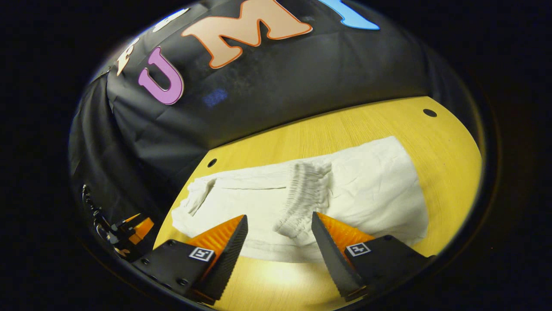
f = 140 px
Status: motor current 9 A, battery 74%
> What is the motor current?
The motor current is 9 A.
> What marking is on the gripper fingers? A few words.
Black-and-white square tags
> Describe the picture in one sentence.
A gripper with orange-lined fingers is in front of a pale piece of clothing lying on a wooden table, with colourful letters on a black backdrop behind.
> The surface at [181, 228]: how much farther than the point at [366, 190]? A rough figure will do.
Estimated 141 millimetres.
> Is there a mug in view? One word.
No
